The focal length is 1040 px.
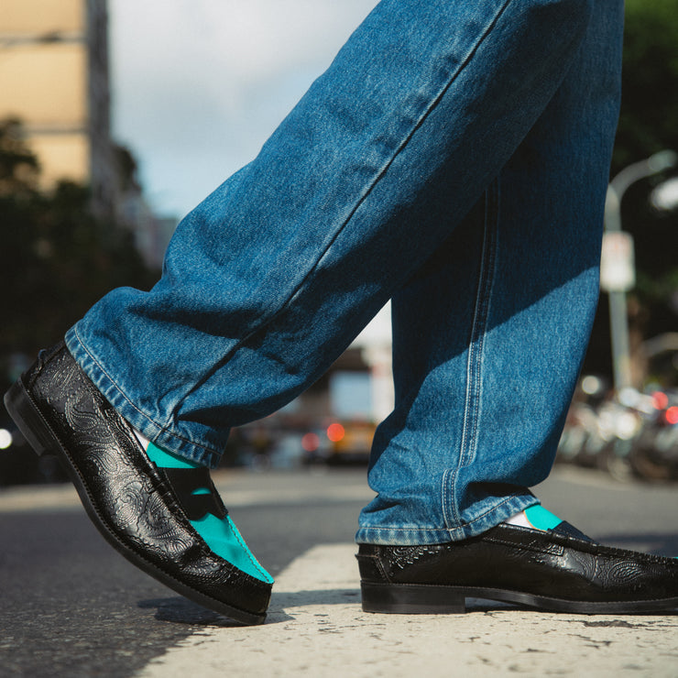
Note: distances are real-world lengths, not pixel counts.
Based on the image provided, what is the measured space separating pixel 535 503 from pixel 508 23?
2.35 feet

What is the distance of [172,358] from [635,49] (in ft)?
87.8

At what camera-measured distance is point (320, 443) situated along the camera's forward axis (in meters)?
30.1

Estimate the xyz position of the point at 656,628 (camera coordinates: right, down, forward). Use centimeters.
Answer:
(43, 40, 142)

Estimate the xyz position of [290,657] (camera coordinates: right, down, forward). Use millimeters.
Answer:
(-56, 370, 1206)

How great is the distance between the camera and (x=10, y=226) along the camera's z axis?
48.0 ft

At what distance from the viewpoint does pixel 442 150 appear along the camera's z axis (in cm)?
143

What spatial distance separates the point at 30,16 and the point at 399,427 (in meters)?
31.4

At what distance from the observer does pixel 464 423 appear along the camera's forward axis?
1612 millimetres

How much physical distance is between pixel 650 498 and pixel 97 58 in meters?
33.3

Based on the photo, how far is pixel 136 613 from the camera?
1.63 metres

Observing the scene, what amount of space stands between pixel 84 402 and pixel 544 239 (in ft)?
2.52

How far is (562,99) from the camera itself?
167 cm

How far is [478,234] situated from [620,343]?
67.3 feet

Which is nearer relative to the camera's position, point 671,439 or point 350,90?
point 350,90

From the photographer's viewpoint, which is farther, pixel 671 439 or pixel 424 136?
pixel 671 439

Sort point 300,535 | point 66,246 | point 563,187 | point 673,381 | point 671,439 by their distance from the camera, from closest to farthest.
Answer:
1. point 563,187
2. point 300,535
3. point 671,439
4. point 66,246
5. point 673,381

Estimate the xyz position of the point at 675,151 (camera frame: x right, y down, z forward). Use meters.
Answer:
(8.30, -4.62, 25.59)

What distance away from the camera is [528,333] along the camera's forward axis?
1647 mm

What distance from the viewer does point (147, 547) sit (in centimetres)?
139

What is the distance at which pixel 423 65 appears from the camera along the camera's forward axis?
1.41 metres

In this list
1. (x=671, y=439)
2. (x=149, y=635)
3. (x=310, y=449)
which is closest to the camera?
(x=149, y=635)

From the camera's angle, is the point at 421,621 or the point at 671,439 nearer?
the point at 421,621
